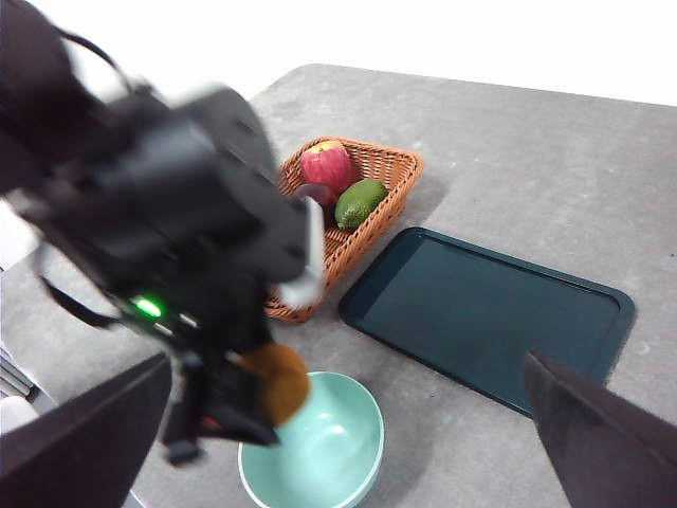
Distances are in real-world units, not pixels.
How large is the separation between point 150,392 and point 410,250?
1.586ft

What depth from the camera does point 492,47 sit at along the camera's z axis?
78.3 cm

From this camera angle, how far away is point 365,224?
1.763ft

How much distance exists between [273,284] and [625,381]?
340mm

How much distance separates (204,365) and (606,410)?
206 millimetres

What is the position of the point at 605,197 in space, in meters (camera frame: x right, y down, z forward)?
(0.309, -0.066, 0.574)

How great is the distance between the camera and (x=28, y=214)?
0.215 meters

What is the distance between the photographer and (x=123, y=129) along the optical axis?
201 mm

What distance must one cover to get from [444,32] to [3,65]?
2.509 feet

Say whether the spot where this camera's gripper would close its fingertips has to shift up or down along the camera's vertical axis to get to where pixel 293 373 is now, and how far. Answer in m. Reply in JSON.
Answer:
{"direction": "down", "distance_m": 0.045}

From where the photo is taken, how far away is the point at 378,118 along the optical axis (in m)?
0.823

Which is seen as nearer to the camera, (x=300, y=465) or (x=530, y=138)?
(x=300, y=465)

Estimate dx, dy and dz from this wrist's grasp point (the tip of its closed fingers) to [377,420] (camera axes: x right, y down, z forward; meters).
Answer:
(0.024, 0.109, 0.269)

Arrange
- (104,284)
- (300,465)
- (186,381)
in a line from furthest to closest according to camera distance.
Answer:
(300,465) → (186,381) → (104,284)

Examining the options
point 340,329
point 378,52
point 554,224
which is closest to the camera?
point 340,329

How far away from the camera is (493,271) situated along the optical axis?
1.729 ft

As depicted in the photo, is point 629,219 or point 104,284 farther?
point 629,219

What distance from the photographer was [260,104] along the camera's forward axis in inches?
37.83

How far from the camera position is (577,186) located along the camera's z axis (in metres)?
0.598

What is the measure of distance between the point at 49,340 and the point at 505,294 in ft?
1.830

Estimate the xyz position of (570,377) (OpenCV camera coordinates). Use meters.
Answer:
(0.049, 0.027, 0.105)

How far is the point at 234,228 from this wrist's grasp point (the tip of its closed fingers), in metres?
0.117

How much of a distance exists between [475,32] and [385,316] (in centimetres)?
53.5

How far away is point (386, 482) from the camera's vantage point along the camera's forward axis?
40.1 centimetres

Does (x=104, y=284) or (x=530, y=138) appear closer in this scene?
(x=104, y=284)

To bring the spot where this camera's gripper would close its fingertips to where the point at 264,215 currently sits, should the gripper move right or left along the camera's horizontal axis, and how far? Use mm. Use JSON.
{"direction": "left", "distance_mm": 40}

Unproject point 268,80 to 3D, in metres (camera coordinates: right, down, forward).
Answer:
(-0.192, -0.418, 1.165)
